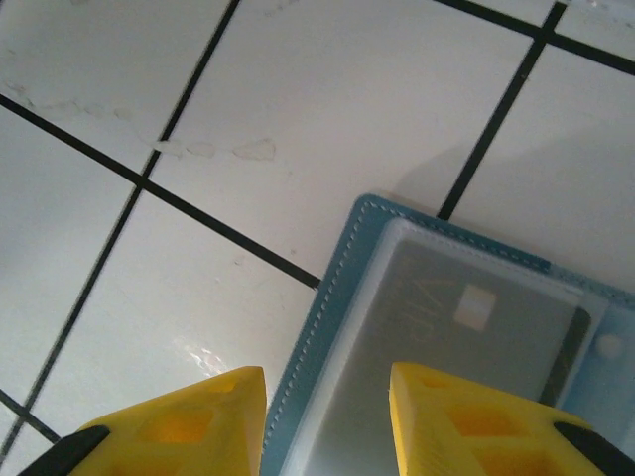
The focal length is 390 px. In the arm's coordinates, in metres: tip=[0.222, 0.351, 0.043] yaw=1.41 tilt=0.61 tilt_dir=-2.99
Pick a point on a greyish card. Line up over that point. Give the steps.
Greyish card: pixel (485, 328)
Going straight down, the gripper lands at: (342, 367)
Gap right in the image ≈ 0.040 m
Gap up in the image ≈ 0.011 m
Image right, in the arm's axes = (cos(yaw), sin(yaw)) = (cos(1.41), sin(1.41)) = (0.160, 0.987)
Image up, in the arm's axes = (-sin(yaw), cos(yaw)) = (-0.987, 0.160)
Move = gap right × image right + gap up × image up = 0.040 × (0.160, 0.987) + 0.011 × (-0.987, 0.160) = (-0.004, 0.041) m
Goal = tip + move = (0.222, 0.351) + (-0.004, 0.041) = (0.218, 0.392) m
Length of the move = √((-0.004)² + 0.041²) = 0.041 m
Already lined up (within 0.02 m)? 0.041 ≥ 0.02, so no
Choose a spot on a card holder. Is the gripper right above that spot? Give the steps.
Card holder: pixel (335, 283)
Going straight down, the gripper lands at: (342, 367)
Gap right in the image ≈ -0.002 m
Gap up in the image ≈ 0.025 m
Image right, in the arm's axes = (cos(yaw), sin(yaw)) = (cos(1.41), sin(1.41)) = (0.160, 0.987)
Image up, in the arm's axes = (-sin(yaw), cos(yaw)) = (-0.987, 0.160)
Move = gap right × image right + gap up × image up = -0.002 × (0.160, 0.987) + 0.025 × (-0.987, 0.160) = (-0.025, 0.002) m
Goal = tip + move = (0.222, 0.351) + (-0.025, 0.002) = (0.197, 0.353) m
Length of the move = √((-0.025)² + 0.002²) = 0.025 m
Lined up (within 0.02 m)? 0.025 ≥ 0.02, so no
